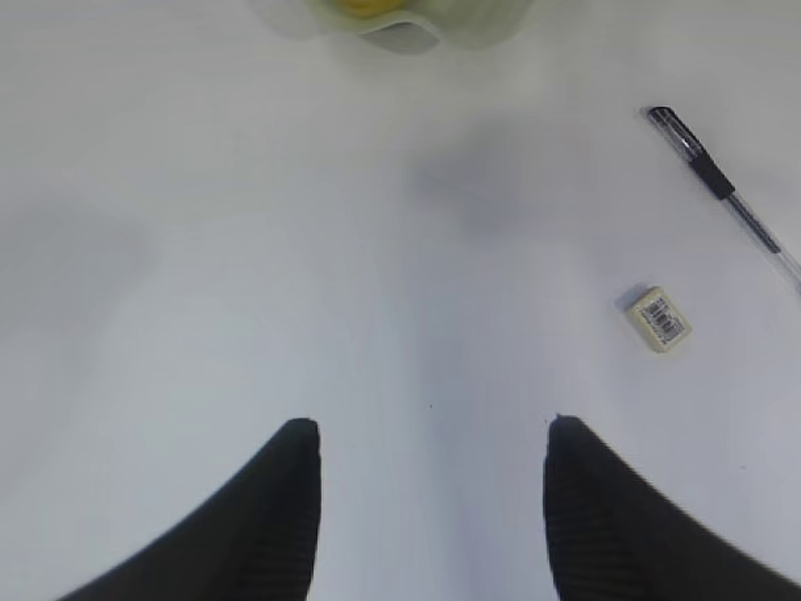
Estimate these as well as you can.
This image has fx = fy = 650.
Is the eraser inside 20 centimetres of the manipulator's finger tips?
nope
